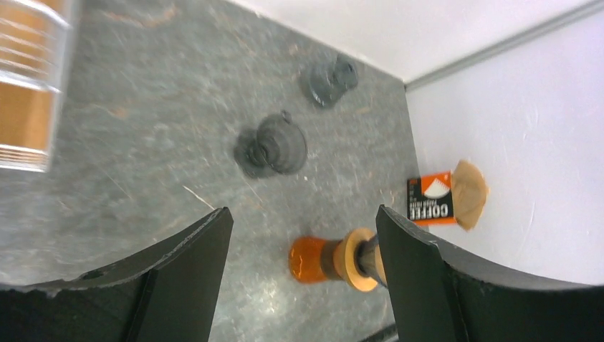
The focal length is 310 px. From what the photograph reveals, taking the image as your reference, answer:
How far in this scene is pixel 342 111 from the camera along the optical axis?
778 millimetres

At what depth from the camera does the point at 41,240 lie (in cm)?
35.4

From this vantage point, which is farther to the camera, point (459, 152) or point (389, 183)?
point (459, 152)

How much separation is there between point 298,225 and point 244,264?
0.451ft

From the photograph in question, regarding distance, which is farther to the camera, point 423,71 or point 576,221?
point 423,71

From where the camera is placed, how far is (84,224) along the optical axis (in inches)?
15.06

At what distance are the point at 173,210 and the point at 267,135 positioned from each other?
7.30 inches

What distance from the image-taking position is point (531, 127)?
2.671ft

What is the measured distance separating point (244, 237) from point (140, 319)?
18.49 inches

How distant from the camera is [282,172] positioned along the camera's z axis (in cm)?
53.9

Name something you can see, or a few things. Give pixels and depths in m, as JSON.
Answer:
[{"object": "carafe", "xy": [309, 259], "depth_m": 0.546}]

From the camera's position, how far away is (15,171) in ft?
1.153

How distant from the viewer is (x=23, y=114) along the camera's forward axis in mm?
357

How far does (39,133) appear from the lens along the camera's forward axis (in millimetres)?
363

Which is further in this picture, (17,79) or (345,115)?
(345,115)

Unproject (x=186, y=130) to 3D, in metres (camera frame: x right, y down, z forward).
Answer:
(-0.184, -0.064, 0.496)

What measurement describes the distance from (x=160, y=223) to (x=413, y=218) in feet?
2.212

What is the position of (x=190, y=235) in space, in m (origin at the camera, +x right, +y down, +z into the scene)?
(-0.036, 0.021, 0.102)
